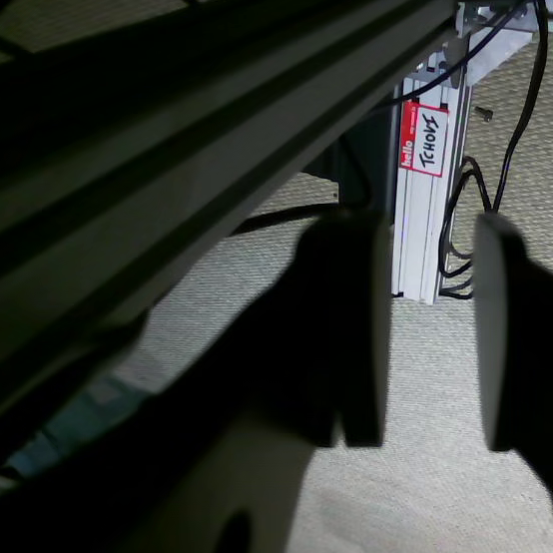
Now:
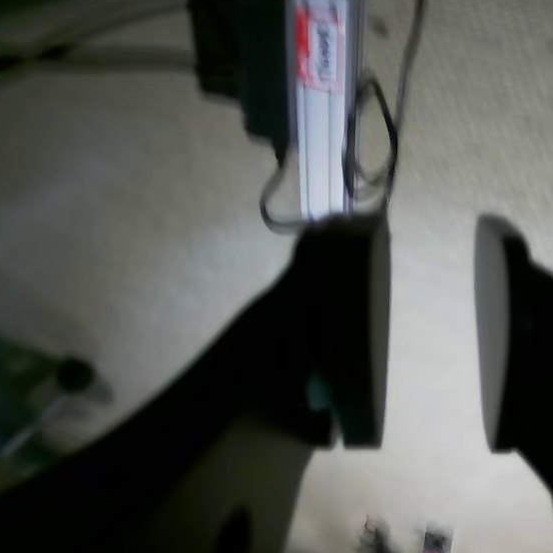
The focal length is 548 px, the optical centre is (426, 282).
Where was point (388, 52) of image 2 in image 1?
[491, 133]
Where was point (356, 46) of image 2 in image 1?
[462, 131]
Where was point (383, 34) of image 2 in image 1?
[487, 116]
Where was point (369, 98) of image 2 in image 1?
[467, 177]
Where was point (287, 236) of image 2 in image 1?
hidden
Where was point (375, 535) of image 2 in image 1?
out of view
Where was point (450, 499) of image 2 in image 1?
out of view
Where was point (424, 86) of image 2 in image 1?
[528, 170]
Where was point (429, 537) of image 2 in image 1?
out of view
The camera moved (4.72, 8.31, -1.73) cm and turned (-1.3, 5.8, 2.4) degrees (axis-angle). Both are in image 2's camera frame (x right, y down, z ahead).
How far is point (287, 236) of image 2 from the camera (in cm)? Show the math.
Match in image 1: hidden, so can't triangulate
Depth ≈ 80.8 cm
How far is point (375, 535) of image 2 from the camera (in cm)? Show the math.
Match in image 1: out of view, so can't triangulate
Depth ≈ 134.7 cm
